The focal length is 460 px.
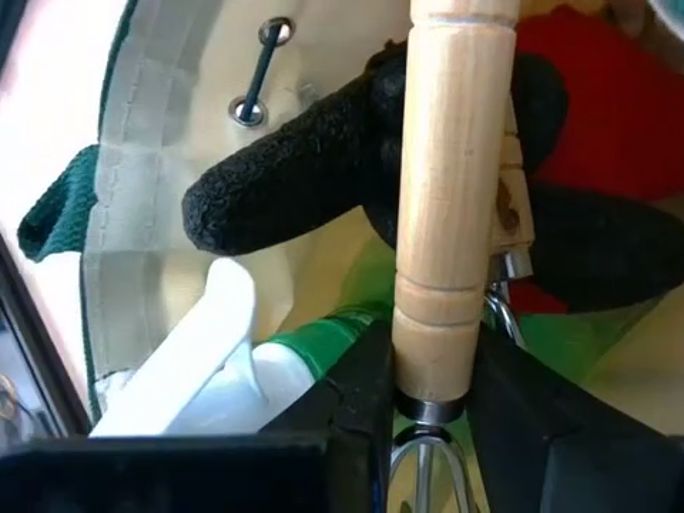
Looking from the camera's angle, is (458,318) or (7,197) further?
(7,197)

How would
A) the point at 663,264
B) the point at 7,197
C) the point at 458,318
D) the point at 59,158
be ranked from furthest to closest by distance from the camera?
the point at 7,197 → the point at 59,158 → the point at 663,264 → the point at 458,318

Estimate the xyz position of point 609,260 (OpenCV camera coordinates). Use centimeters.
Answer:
(6.9, 0.1, 11.2)

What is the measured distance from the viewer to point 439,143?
0.245ft

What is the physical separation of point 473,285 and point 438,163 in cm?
2.3

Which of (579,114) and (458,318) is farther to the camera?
(579,114)

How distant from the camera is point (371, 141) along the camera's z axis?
0.107 m

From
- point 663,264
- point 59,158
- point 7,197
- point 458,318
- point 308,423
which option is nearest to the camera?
point 308,423

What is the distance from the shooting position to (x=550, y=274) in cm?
11.3

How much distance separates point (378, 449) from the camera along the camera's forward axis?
6.2 centimetres

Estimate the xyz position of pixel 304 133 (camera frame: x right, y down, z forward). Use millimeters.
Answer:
(-8, -28, 107)

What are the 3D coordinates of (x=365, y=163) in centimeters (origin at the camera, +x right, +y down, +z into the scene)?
(0.6, -2.2, 10.8)

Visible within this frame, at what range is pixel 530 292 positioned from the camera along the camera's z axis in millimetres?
117

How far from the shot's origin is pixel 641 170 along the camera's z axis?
0.128 meters

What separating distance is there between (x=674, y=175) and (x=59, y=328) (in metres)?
0.469

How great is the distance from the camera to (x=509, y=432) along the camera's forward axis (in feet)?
0.227

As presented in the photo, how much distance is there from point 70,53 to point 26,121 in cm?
9.0

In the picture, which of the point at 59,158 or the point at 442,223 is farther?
the point at 59,158

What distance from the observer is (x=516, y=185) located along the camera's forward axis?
9.7 cm

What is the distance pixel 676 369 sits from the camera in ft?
0.527

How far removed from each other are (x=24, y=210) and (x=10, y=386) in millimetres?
166

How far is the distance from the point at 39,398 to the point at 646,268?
1.573 ft
